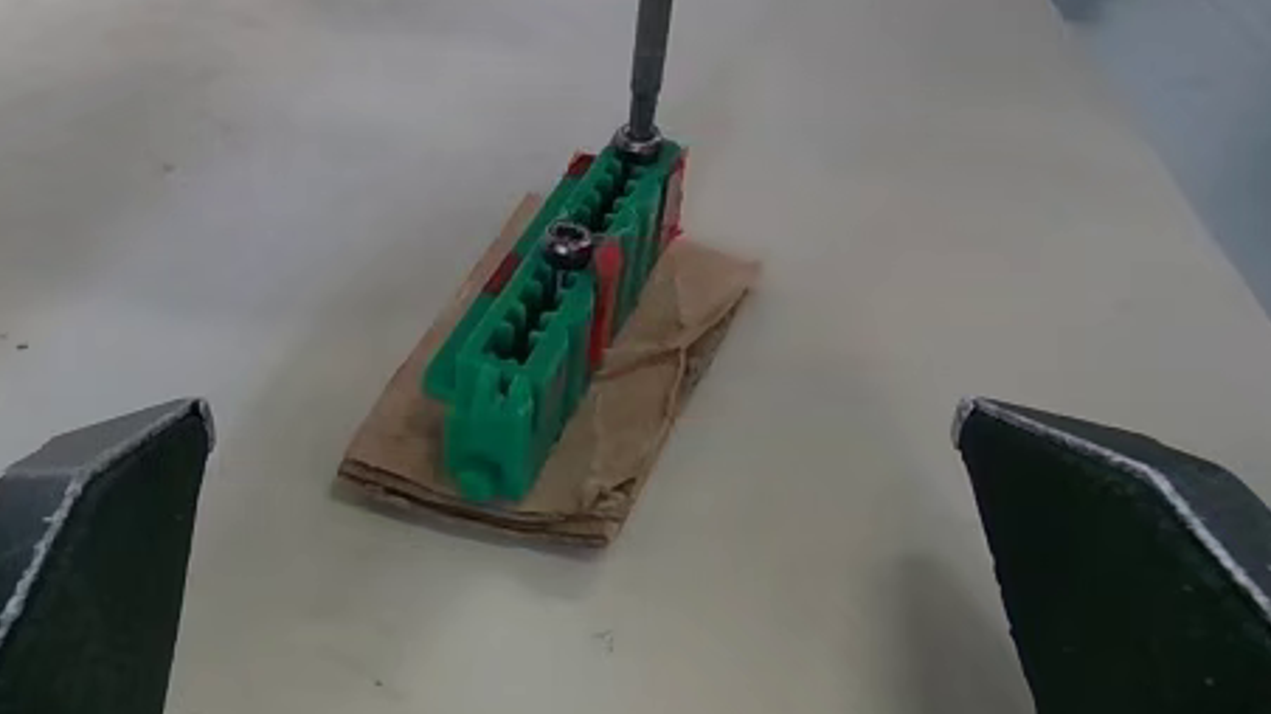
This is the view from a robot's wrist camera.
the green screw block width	13 millimetres.
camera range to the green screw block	97 millimetres.
